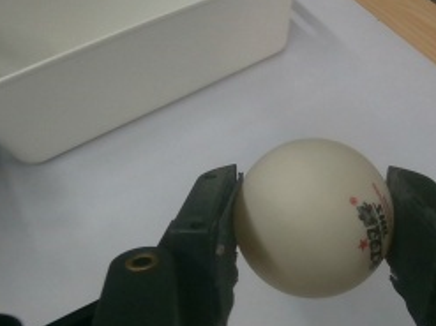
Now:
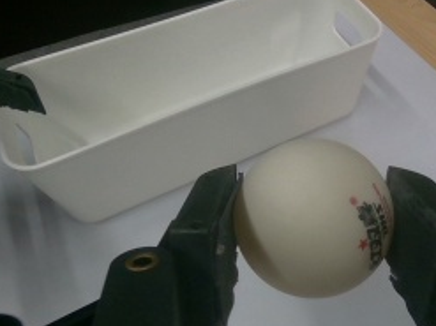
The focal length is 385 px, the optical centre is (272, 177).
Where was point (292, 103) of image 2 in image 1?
[220, 35]
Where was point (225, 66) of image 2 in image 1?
[158, 11]
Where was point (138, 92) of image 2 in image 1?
[73, 39]
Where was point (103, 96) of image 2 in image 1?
[37, 43]
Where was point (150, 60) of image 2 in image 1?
[80, 5]
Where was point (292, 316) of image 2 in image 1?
hidden
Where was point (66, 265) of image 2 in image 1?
[13, 205]
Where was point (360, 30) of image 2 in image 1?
out of view
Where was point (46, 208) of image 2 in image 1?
out of view
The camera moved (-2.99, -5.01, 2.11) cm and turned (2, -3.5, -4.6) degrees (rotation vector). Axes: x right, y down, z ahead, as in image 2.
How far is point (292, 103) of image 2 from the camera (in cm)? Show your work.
Same point in image 1: (220, 35)
Lens distortion: small
With the camera's turn undone = (220, 35) rotated by (-2, 3.5, 4.6) degrees = (255, 48)
Shift in y = 48 − 103 = -55 px
Pixels from centre = 48 − 177 = -129 px
Depth = (focal length × move down − pixels from centre × move ahead) / shift = (385 × (-5.01) − (-129) × 2.11) / (-55) = (-1928.85 − (-272.19)) / (-55) = -1656.66 / (-55) = 30.1 cm
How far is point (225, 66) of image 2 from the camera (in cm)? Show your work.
Same point in image 1: (158, 11)
Lens distortion: small
With the camera's turn undone = (158, 11) rotated by (-2, 3.5, 4.6) degrees = (197, 22)
Shift in y = 22 − 66 = -44 px
Pixels from centre = 22 − 177 = -155 px
Depth = (focal length × move down − pixels from centre × move ahead) / shift = (385 × (-5.01) − (-155) × 2.11) / (-44) = (-1928.85 − (-327.05)) / (-44) = -1601.8 / (-44) = 36.4 cm
